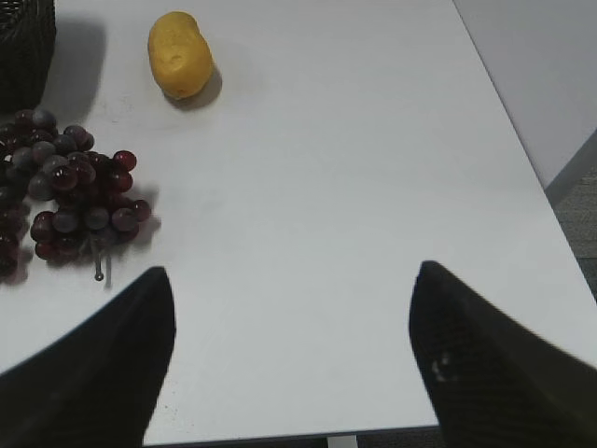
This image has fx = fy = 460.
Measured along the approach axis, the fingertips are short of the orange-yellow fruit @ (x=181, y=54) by 34.5 cm.
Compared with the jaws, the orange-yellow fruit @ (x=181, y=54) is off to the left.
